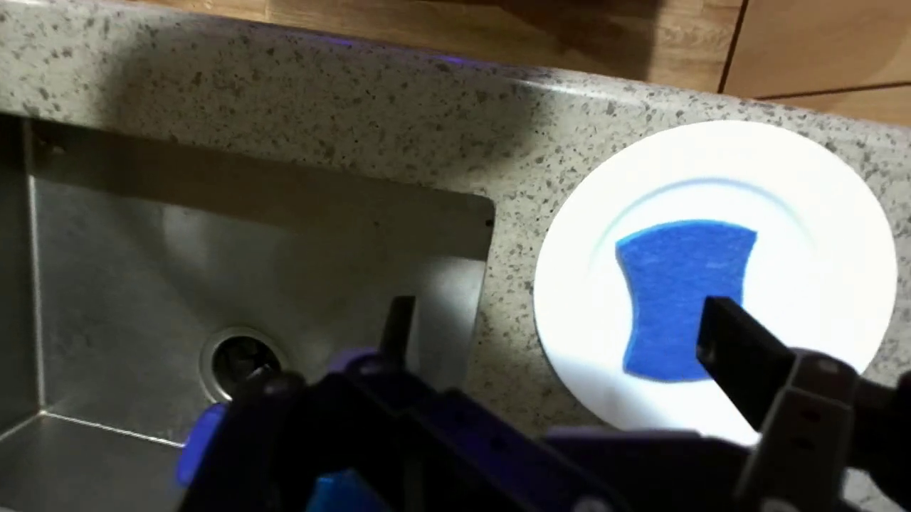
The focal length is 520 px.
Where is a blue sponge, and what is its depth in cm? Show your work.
Position in the image: (676, 299)
Endpoints: (686, 221), (686, 380)
Size in the image = 380 - 221 = 159 px
True size ~ 11.0 cm
Depth = focal length * true size / size in the image = 520 * 11.0 / 159 = 36.0 cm
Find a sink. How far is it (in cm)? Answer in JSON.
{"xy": [306, 234], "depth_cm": 55.2}
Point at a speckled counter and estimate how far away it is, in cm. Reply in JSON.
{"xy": [320, 92], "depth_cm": 36.1}
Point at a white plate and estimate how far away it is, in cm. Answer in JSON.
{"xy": [825, 248], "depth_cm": 33.4}
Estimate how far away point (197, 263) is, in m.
0.579
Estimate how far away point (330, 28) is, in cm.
116.4
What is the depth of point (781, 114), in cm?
33.1
